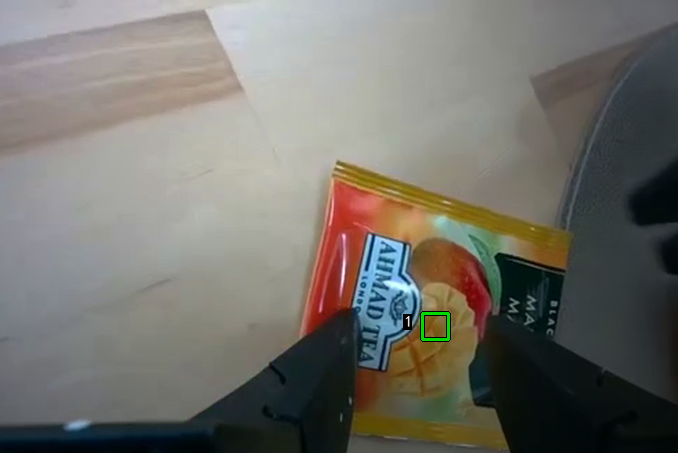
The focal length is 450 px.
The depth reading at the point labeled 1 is four inches.
